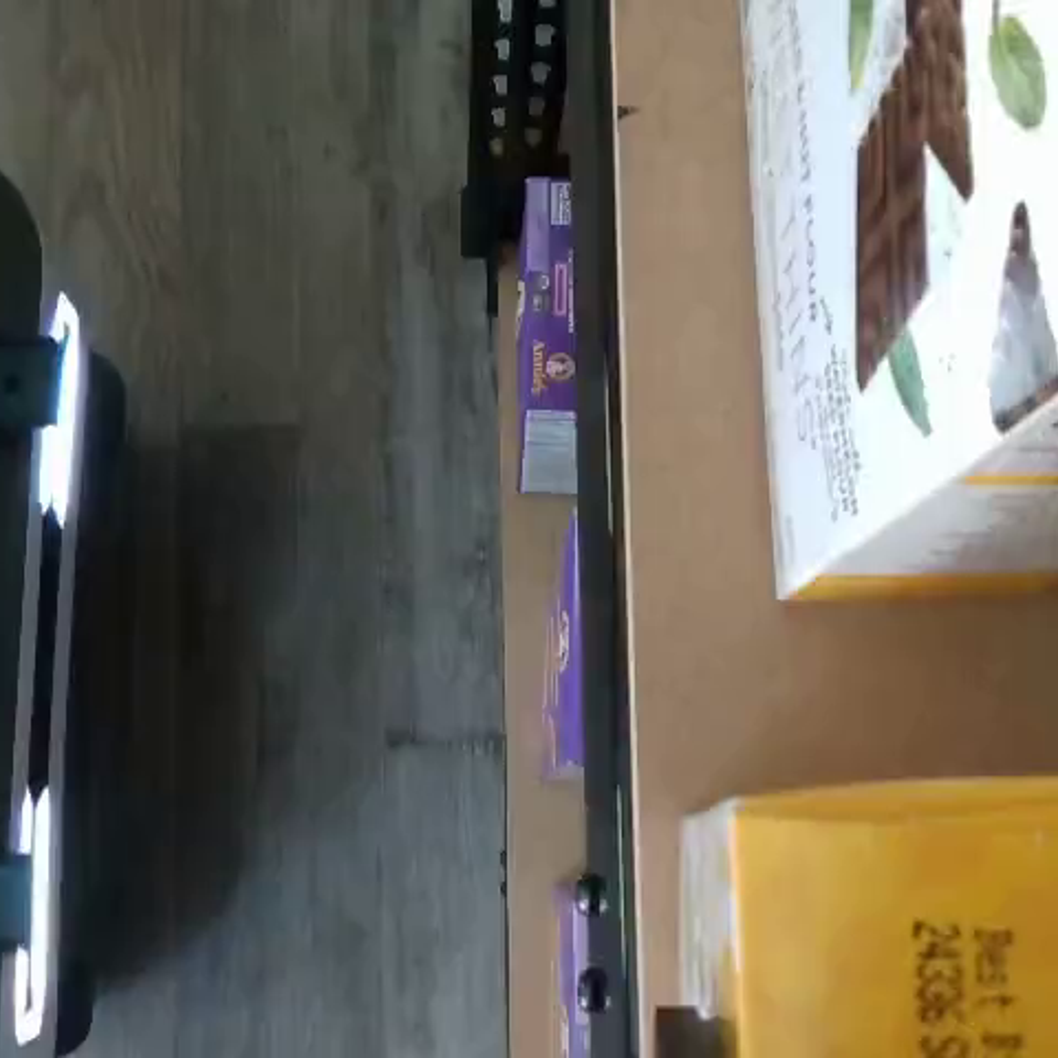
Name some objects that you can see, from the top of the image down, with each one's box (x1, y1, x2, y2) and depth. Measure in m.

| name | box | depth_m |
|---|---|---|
| purple box | [516, 179, 577, 496] | 0.735 |
| purple box | [542, 514, 584, 778] | 0.735 |
| purple box | [555, 886, 589, 1058] | 0.691 |

